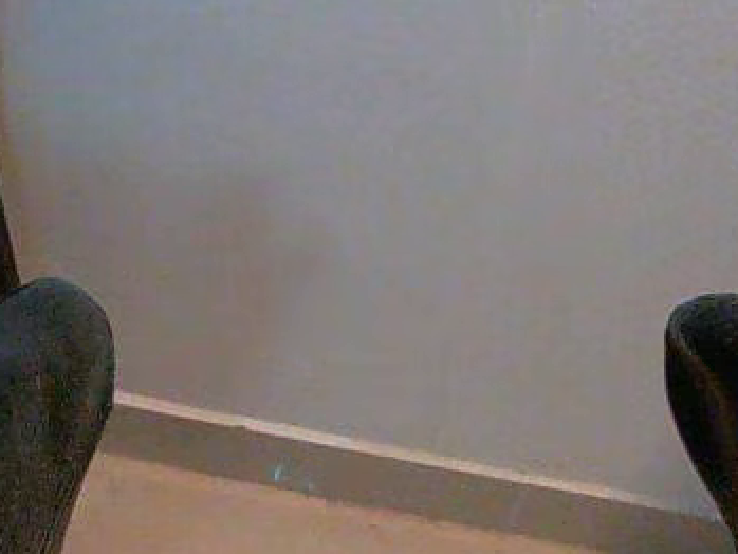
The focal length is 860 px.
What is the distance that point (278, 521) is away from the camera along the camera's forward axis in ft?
2.985

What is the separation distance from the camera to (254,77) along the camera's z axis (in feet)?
1.967

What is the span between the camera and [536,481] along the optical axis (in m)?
0.874

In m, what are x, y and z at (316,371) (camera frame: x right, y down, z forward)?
(-0.051, 0.088, 0.806)

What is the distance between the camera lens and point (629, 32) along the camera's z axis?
1.790ft

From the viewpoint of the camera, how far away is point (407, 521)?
927 mm

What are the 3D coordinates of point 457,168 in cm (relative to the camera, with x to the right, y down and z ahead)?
(6.4, -8.0, 62.9)

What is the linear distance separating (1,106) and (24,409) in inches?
25.19

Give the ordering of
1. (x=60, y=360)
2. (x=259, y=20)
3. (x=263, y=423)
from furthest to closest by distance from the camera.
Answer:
(x=263, y=423), (x=259, y=20), (x=60, y=360)

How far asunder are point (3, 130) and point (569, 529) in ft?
2.220

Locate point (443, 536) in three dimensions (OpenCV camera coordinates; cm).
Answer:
(7.6, 27.3, 91.9)

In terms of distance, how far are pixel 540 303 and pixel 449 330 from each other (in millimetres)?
83

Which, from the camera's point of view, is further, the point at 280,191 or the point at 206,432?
the point at 206,432

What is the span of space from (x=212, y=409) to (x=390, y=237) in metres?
0.306

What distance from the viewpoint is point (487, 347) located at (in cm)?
75.0

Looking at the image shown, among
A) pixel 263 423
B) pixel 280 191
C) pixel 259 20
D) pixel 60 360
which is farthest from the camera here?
pixel 263 423

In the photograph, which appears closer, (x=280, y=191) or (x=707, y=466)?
(x=707, y=466)

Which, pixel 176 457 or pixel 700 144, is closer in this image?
pixel 700 144

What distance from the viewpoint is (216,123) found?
0.630m

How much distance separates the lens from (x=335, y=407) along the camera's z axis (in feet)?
2.754

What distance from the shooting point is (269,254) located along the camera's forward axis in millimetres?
711

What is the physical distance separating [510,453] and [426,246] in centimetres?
27.5

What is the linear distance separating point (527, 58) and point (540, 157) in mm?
79
